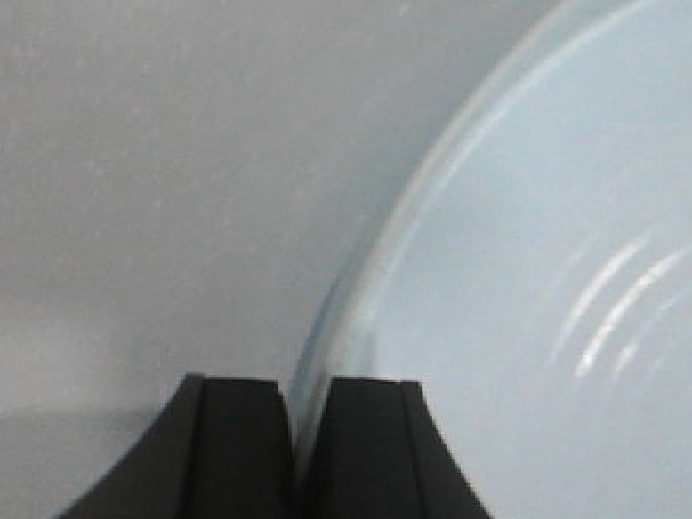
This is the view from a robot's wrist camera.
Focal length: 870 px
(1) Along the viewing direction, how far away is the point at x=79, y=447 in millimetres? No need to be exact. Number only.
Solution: 156
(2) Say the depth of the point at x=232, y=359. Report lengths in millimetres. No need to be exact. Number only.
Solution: 158
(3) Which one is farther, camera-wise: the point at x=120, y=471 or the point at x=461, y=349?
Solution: point at x=461, y=349
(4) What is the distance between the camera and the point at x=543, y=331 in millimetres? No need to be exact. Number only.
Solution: 152
